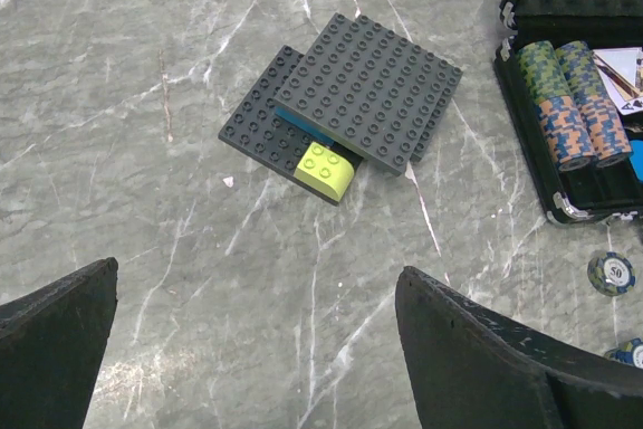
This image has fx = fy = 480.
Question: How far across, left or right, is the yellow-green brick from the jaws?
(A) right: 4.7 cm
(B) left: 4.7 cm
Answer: (A) right: 4.7 cm

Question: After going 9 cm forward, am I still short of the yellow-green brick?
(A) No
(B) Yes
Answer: (B) Yes

